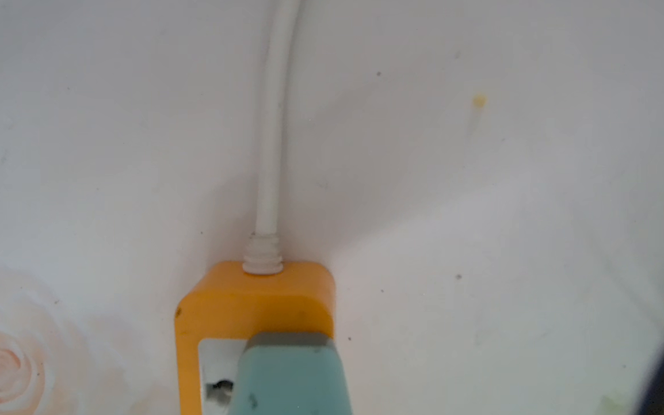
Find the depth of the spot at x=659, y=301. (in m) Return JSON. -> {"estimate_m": 0.148}
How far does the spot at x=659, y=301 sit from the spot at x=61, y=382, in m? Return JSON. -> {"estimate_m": 0.235}
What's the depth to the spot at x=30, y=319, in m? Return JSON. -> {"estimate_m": 0.148}
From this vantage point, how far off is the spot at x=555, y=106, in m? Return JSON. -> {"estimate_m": 0.138}
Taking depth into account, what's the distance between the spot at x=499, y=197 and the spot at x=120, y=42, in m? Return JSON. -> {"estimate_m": 0.142}
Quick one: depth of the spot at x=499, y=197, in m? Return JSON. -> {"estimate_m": 0.142}
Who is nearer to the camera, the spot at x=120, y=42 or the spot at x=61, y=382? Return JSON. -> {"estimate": "spot at x=120, y=42"}
